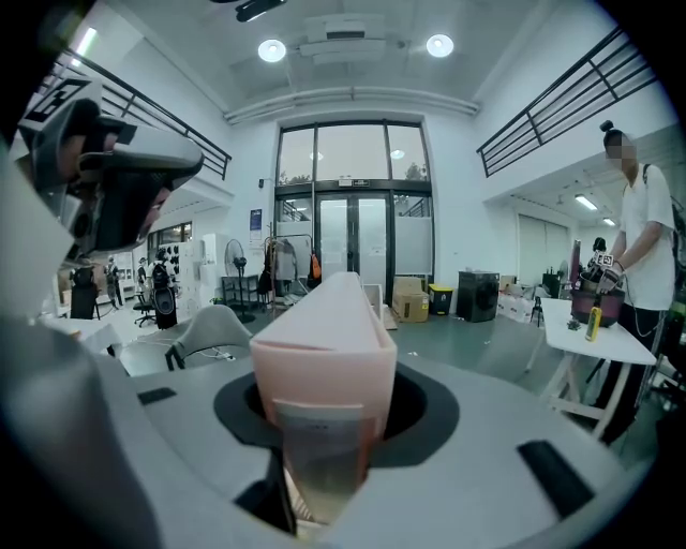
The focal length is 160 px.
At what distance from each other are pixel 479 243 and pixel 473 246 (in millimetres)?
174

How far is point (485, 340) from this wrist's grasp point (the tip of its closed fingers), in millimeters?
2514

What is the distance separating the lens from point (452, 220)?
2.674 metres

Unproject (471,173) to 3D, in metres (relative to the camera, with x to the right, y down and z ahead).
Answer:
(2.675, -2.036, 2.519)

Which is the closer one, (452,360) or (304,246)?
(452,360)

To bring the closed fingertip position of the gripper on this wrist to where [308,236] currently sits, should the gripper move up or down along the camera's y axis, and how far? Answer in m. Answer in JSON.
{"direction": "up", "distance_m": 0.718}

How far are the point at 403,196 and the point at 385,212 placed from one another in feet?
1.754

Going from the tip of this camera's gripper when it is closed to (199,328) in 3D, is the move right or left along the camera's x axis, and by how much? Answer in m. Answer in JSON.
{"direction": "left", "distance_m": 0.855}

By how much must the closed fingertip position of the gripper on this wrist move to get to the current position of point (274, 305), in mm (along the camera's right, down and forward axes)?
(-1219, 566, 2674)

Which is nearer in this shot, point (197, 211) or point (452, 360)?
point (452, 360)

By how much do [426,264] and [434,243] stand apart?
0.446 meters

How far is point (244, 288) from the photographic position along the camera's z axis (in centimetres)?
287.5

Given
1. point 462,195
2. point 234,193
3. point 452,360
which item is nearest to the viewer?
point 452,360

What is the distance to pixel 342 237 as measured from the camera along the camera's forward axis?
125.26 inches

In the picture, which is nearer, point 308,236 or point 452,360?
point 452,360

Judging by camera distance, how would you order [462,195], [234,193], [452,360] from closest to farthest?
[452,360] → [462,195] → [234,193]

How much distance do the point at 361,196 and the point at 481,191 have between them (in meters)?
2.567

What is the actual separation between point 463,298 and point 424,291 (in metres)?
0.851

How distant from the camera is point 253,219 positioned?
295.0 cm

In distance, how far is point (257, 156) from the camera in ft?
9.330

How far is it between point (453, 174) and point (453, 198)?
54.3cm

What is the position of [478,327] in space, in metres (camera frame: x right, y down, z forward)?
(2.072, 0.861, 1.954)

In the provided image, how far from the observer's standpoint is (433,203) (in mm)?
2864

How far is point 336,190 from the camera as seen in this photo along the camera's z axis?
3.065 meters

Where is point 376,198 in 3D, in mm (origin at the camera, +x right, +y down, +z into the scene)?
(691, -1449, 3045)

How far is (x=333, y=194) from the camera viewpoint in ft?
10.222

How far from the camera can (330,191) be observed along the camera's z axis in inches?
122.10
